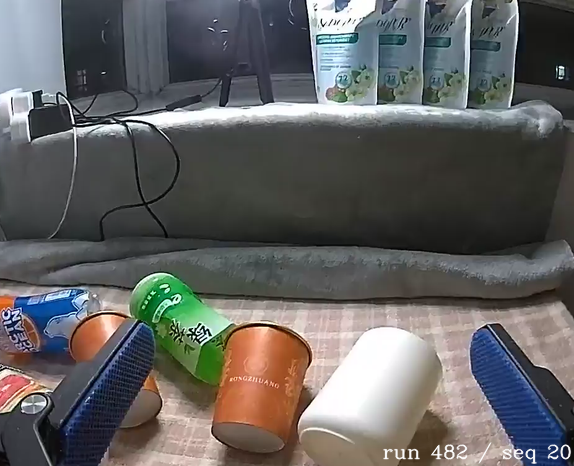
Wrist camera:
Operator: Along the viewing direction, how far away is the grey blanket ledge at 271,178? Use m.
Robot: 0.422
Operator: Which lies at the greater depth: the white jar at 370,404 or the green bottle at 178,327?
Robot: green bottle
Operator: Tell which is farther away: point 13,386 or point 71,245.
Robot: point 71,245
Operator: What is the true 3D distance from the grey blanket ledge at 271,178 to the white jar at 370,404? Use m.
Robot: 0.277
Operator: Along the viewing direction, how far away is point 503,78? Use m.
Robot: 0.438
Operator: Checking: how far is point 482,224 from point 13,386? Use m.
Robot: 0.487
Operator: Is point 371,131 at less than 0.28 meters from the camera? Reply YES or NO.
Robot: NO
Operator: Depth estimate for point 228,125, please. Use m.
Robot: 0.407
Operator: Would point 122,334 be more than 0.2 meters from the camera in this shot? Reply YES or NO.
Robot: NO
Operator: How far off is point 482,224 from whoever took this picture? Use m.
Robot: 0.413
